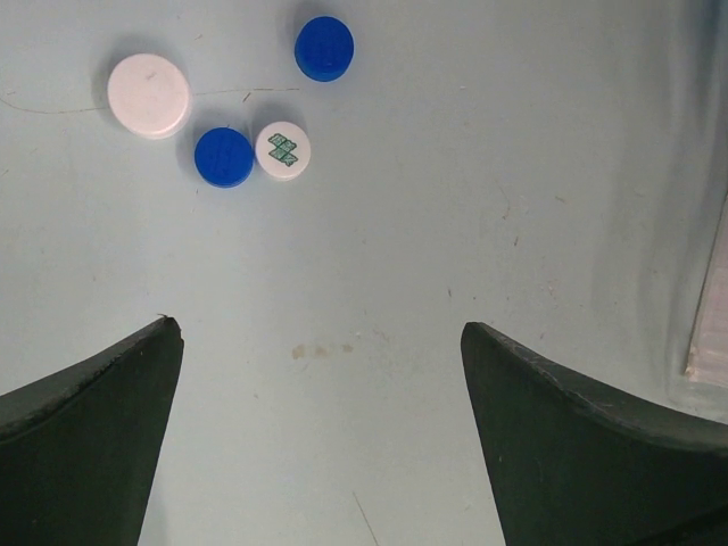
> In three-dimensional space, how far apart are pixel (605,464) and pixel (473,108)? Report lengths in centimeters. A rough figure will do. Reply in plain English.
Estimated: 24 cm.
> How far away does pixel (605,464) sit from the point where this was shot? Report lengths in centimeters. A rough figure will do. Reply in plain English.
The depth is 7 cm.
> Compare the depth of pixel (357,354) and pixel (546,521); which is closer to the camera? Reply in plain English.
Looks like pixel (546,521).
